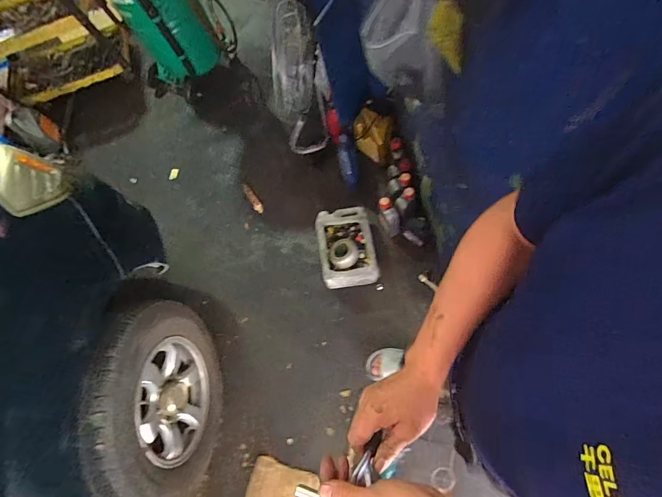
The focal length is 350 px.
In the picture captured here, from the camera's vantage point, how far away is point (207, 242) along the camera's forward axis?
1811mm

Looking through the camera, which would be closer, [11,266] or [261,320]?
[11,266]

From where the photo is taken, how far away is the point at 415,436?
1.406 ft

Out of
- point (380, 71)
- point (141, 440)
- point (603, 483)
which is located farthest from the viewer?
point (141, 440)

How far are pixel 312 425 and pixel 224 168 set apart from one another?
1437 mm

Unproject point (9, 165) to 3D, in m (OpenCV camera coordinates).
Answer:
(-0.778, -0.202, 0.890)

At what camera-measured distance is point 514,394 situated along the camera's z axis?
1.164 ft

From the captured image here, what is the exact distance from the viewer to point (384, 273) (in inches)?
63.14

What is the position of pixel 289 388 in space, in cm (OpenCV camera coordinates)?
(-17.9, 60.7, 154.6)

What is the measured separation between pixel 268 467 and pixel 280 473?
52mm

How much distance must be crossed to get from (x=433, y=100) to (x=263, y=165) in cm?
132.5

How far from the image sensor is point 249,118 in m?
1.987

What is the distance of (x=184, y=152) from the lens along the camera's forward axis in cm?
206.1

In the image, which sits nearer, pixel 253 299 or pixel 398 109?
pixel 253 299

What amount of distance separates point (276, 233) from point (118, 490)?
3.700 feet

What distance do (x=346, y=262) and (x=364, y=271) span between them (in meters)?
0.095

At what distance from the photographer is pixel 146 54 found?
7.215ft

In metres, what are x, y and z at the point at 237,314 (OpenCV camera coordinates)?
(-0.440, 0.312, 1.698)

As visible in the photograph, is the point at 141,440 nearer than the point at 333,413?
Yes

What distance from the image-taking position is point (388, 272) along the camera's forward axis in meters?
1.603

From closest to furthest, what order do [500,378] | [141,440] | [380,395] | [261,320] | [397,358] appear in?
[500,378]
[380,395]
[141,440]
[397,358]
[261,320]

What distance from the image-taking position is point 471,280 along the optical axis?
1.457ft

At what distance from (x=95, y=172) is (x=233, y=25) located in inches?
47.65
